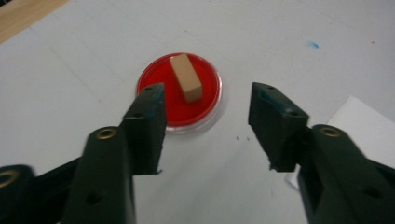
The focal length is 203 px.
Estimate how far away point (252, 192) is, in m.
0.159
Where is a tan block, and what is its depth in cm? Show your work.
Position in the image: (186, 76)
Endpoints: (177, 55), (197, 100)
Size in pixels = √((197 - 177)² + (100 - 55)²) = 49 px
True size ≈ 4.0 cm
Distance from the camera = focal length × true size / size in pixels = 203 × 4.0 / 49 = 16.6 cm
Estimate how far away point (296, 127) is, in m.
0.076
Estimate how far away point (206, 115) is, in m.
0.175
